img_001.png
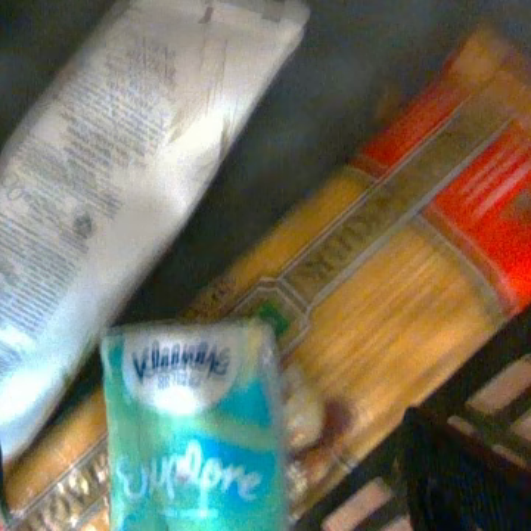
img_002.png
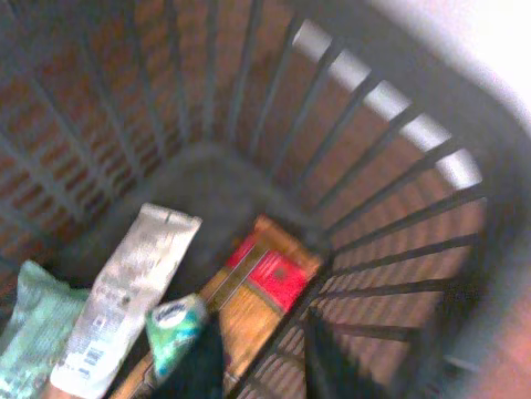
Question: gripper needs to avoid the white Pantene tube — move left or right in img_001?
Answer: right

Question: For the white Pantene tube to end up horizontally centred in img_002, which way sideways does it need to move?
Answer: right

